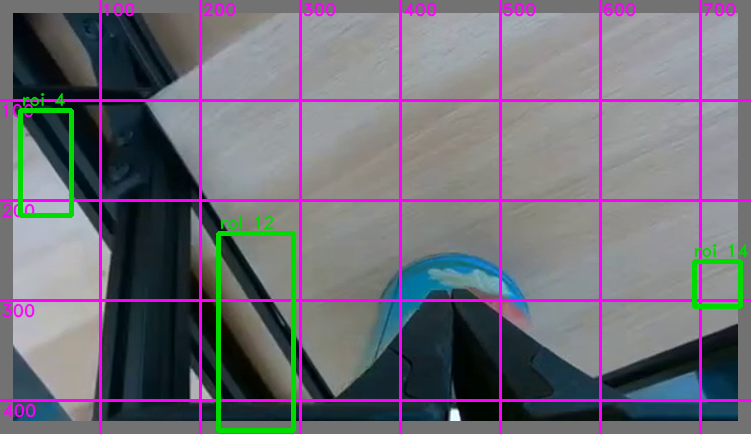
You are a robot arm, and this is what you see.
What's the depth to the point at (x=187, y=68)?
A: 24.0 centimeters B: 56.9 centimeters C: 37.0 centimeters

A: 24.0 centimeters

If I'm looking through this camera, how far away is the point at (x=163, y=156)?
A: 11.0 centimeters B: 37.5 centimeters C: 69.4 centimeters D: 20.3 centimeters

D: 20.3 centimeters

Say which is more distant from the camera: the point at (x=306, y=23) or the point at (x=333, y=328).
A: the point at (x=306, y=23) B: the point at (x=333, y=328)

B: the point at (x=333, y=328)

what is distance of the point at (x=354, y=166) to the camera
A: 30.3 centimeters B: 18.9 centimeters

B: 18.9 centimeters

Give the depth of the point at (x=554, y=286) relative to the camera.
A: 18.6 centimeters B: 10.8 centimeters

A: 18.6 centimeters

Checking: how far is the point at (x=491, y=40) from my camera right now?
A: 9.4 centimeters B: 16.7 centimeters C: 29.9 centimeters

B: 16.7 centimeters

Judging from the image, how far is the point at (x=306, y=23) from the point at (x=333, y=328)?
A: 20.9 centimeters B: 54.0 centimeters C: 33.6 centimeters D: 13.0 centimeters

D: 13.0 centimeters

